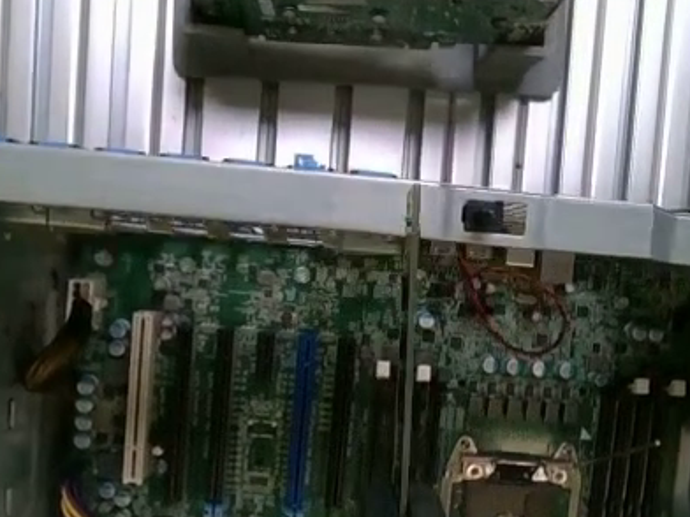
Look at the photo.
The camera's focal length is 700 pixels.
Quick one: depth of the point at (345, 81) in centimeters? Answer: About 37.6 centimeters from the camera.
How much is the distance from the point at (64, 85) to the point at (583, 276) in centimeters? Answer: It's about 29.1 centimeters.
Say the depth of the point at (131, 428). Use centimeters. Answer: It's 33.9 centimeters away.
